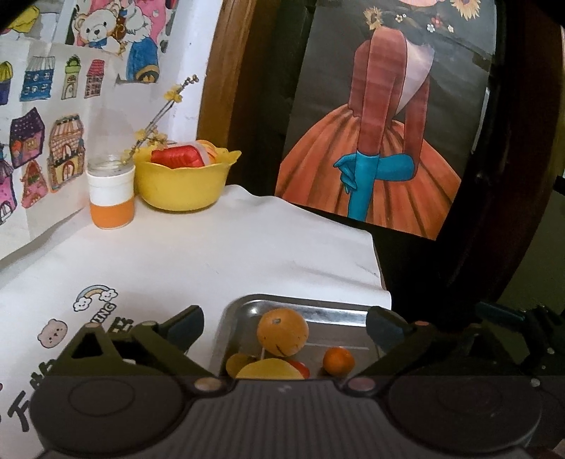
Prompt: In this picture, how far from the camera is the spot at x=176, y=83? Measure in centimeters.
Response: about 47.5 cm

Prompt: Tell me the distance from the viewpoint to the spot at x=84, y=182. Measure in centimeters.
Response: about 31.7 cm

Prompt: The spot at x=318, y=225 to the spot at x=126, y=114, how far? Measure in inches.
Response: about 16.9 in

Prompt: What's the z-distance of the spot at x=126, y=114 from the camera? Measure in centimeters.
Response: about 36.5 cm

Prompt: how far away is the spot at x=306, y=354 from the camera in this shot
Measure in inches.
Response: about 9.4 in

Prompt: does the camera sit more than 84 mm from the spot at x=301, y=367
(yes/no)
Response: yes

